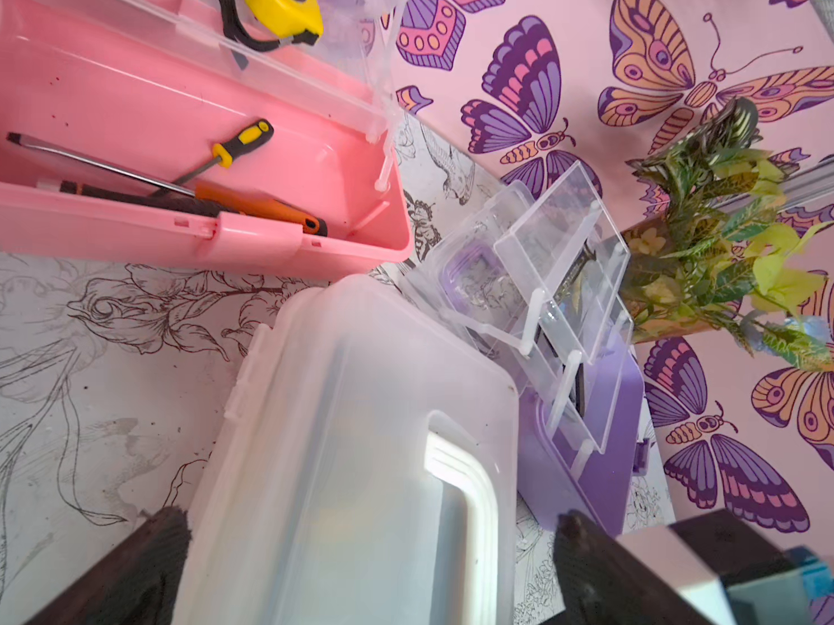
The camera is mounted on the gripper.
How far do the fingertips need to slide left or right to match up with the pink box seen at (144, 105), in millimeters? Left by 166 mm
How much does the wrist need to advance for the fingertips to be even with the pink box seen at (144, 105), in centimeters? Approximately 24.5 cm
